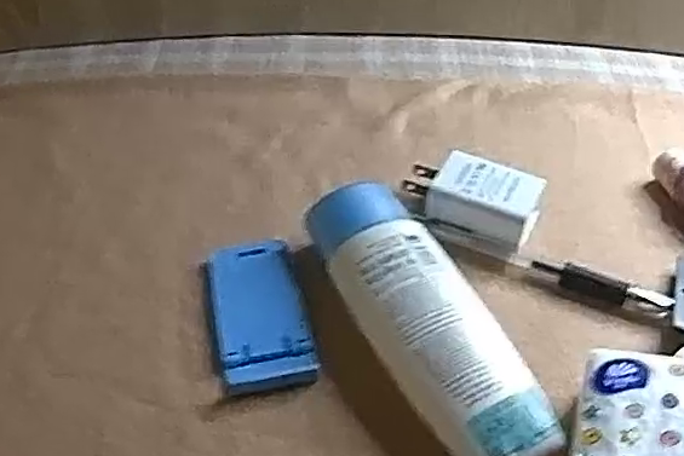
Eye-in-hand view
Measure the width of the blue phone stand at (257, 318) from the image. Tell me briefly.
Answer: Probably around 4.3 centimetres.
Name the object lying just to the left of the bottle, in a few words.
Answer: a blue phone stand
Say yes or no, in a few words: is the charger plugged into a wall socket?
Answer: No, its prongs are exposed.
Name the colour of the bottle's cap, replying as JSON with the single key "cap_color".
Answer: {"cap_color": "blue"}
